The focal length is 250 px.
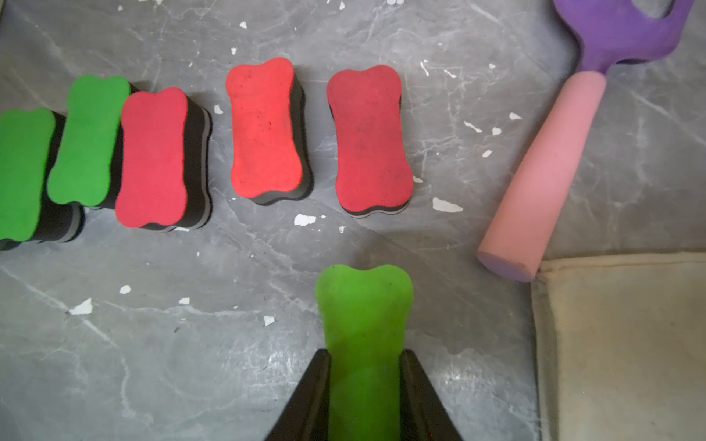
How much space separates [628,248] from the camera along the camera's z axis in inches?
5.03

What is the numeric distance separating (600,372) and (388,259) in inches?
4.35

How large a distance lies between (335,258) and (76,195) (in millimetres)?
143

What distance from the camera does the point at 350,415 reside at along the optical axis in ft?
0.264

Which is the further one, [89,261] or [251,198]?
[89,261]

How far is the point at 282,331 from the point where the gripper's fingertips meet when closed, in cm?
5.8

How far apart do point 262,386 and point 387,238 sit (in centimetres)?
10.0

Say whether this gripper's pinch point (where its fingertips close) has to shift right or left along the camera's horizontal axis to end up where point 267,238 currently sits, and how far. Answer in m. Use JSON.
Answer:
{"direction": "left", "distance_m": 0.053}

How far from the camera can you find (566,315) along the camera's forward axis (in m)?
0.120

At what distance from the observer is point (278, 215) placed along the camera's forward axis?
5.63 inches

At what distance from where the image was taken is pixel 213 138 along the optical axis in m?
0.152

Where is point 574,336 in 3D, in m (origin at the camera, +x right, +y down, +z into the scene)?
(0.103, 0.051, 0.119)

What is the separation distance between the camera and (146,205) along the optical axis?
12.8 cm

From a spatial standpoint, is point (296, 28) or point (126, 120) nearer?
point (126, 120)

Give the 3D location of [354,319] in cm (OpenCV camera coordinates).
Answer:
(-0.2, 3.3, 9.1)

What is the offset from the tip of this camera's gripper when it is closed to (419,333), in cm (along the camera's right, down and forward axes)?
(3.0, 0.4, 3.5)

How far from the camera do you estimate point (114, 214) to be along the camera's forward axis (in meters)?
0.150

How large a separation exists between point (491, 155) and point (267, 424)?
0.594ft

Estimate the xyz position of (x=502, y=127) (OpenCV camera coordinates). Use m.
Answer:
(0.080, -0.050, 0.140)

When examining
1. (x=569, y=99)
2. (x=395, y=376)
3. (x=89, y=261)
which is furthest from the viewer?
(x=89, y=261)

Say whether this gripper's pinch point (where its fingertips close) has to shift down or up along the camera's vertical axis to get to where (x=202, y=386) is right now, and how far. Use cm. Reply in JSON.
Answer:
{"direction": "down", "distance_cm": 3.3}

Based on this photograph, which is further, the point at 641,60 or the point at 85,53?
the point at 85,53

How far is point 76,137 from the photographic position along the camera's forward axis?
0.453ft

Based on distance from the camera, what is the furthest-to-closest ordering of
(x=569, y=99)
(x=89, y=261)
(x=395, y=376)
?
(x=89, y=261) > (x=569, y=99) > (x=395, y=376)

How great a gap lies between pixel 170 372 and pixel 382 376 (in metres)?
0.127

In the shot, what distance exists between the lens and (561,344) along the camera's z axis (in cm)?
11.9
